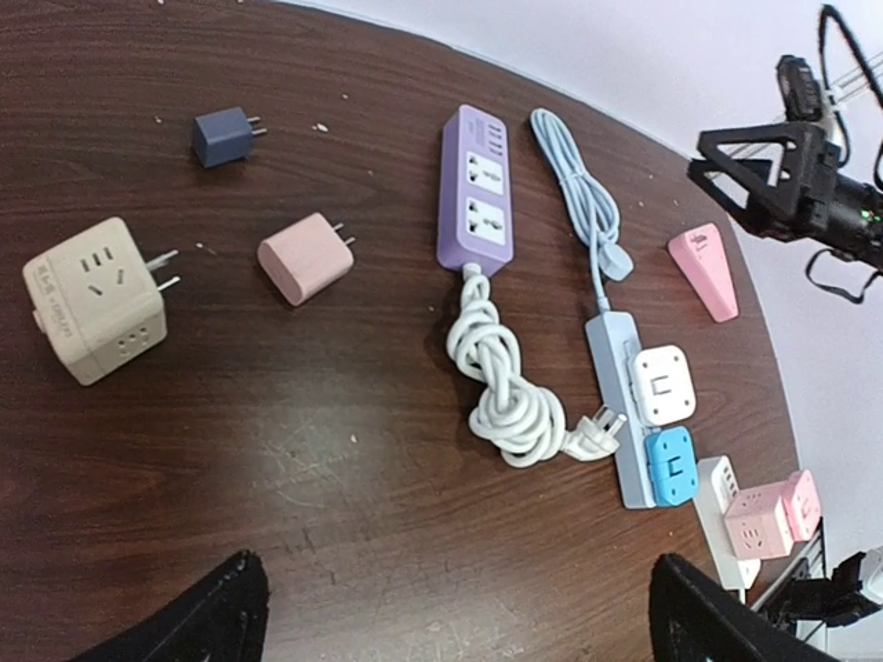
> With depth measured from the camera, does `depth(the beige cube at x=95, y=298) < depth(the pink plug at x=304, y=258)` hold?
Yes.
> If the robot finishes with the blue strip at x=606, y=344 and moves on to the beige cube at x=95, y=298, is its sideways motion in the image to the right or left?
Left.
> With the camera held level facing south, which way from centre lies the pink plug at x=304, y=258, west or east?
East.
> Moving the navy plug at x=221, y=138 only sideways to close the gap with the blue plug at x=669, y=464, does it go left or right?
Right.
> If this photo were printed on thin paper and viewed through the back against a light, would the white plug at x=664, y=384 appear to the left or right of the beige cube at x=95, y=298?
Left.
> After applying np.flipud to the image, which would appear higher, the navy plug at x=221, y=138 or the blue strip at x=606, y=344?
The blue strip.
